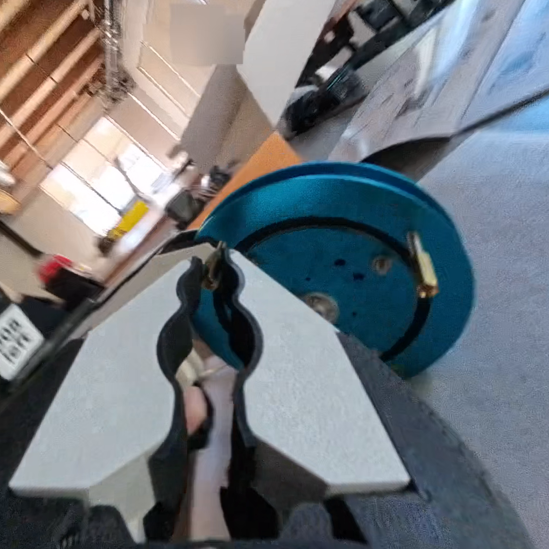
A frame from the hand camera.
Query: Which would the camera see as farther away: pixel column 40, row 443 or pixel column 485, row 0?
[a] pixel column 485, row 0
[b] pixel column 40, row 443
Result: a
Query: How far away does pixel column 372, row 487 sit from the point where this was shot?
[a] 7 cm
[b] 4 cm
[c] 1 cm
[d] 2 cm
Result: a
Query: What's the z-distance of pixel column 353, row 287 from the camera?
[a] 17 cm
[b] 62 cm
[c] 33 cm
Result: a
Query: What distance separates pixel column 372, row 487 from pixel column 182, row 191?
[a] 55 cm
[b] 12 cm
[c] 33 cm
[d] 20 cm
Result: a
